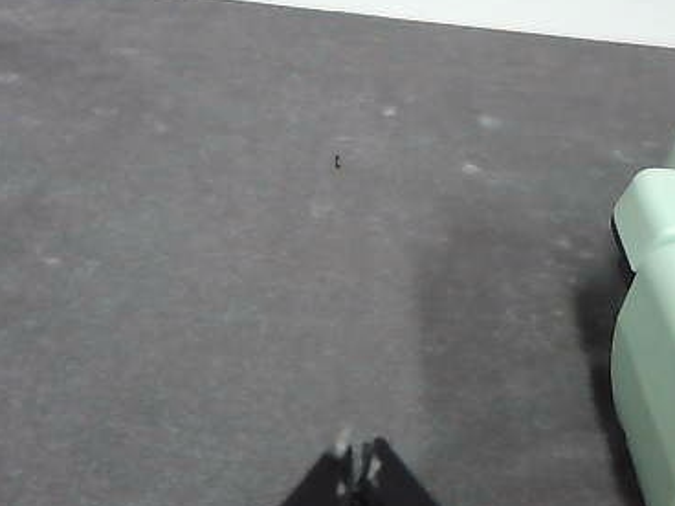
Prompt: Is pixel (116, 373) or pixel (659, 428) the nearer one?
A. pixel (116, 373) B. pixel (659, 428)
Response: B

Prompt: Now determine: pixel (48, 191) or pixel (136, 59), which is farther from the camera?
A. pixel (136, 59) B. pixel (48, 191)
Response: A

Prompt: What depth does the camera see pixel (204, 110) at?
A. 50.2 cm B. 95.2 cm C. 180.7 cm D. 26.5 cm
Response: A

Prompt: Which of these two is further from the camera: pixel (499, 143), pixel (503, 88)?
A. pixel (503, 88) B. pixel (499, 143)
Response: A

